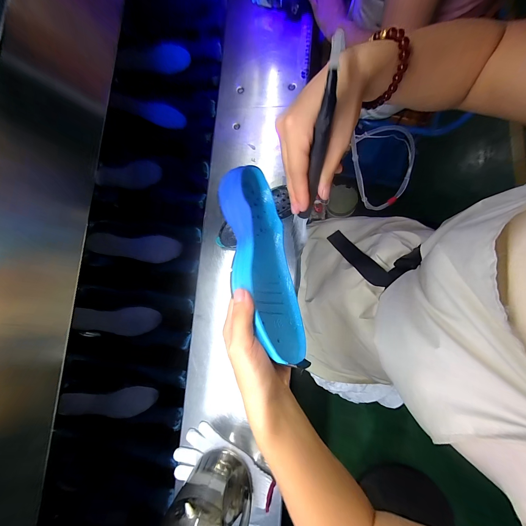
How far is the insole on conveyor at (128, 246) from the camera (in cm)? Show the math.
Edge pixels: (86, 246), (182, 250)
True size ≈ 24.7 cm
Apparent size = √((182 - 86)² + (250 - 246)²) = 96 px
Focal length ≈ 230 px
Distance from the camera = focal length × true size / apparent size = 230 × 24.7 / 96 = 59.2 cm
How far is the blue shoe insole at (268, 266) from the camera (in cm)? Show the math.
Edge pixels: (239, 166), (280, 365)
True size ≈ 24.0 cm
Apparent size = √((280 - 239)² + (365 - 166)²) = 203 px
Distance from the camera = focal length × true size / apparent size = 230 × 24.0 / 203 = 27.2 cm
